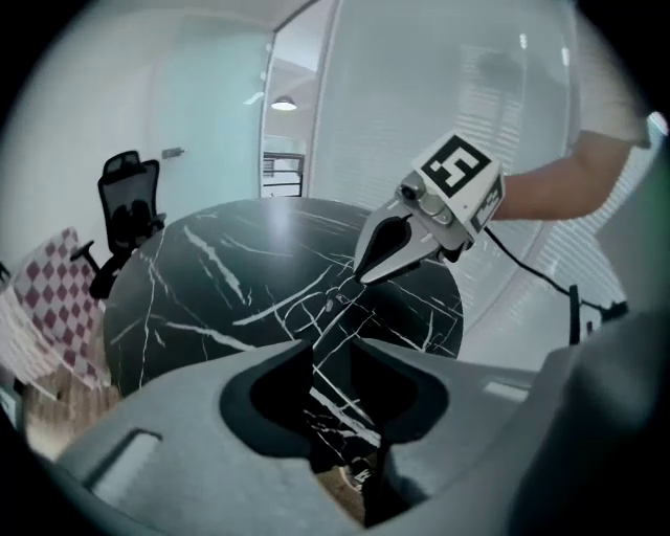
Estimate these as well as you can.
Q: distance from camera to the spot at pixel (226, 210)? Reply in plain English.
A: The picture puts the spot at pixel (226, 210) at a depth of 0.467 metres.
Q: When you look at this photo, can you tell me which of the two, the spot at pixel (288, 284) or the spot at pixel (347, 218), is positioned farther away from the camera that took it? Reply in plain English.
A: Depth comparison of the spot at pixel (288, 284) and the spot at pixel (347, 218): the farther is the spot at pixel (347, 218).
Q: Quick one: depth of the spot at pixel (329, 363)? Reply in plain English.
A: Measured from the camera, the spot at pixel (329, 363) is 0.146 metres away.
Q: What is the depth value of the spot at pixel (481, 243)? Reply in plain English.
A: The range from the camera to the spot at pixel (481, 243) is 0.414 metres.
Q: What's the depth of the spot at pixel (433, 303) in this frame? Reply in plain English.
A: The spot at pixel (433, 303) has a depth from the camera of 0.229 metres.
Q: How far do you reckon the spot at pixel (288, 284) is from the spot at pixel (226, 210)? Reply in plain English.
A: The real-world distance between the spot at pixel (288, 284) and the spot at pixel (226, 210) is approximately 0.435 metres.
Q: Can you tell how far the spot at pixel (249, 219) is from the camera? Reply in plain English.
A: From the look of it, the spot at pixel (249, 219) is 0.422 metres from the camera.
